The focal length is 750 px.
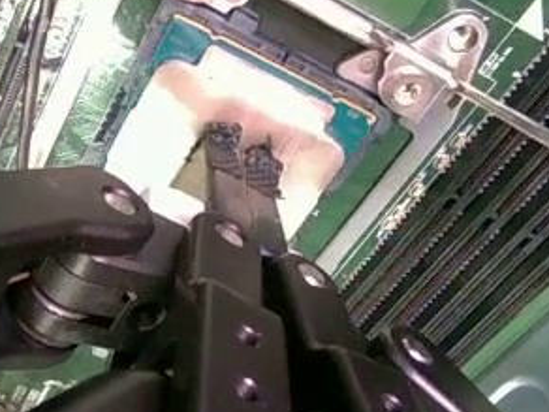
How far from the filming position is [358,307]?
185mm

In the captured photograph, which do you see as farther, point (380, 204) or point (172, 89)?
point (380, 204)

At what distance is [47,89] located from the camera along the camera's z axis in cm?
15.0

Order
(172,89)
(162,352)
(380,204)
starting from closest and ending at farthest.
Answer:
(162,352)
(172,89)
(380,204)

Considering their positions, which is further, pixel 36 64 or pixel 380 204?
pixel 380 204

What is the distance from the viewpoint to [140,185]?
6.13 inches

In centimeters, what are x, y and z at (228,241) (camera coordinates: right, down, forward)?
(-0.8, 0.6, 11.9)

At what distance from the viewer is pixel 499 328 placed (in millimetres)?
190

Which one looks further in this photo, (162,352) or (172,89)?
(172,89)

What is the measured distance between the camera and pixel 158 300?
0.113 metres

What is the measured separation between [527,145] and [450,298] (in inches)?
1.64

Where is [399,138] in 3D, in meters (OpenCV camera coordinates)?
(0.025, -0.014, 0.161)

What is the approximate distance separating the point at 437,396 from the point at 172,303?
4.1 centimetres

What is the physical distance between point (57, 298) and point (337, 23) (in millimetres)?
74

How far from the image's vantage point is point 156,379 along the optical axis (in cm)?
8.5

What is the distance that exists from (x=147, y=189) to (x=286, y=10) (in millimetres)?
44

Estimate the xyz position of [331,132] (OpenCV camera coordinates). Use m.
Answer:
(0.011, -0.015, 0.155)

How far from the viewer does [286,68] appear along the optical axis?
14.8 cm

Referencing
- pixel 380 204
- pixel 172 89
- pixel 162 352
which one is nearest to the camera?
pixel 162 352

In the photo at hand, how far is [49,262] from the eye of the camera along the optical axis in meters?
0.104

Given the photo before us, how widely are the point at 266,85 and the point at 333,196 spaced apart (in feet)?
0.109

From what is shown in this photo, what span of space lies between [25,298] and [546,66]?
109 millimetres

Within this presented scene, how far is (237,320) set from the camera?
94 millimetres
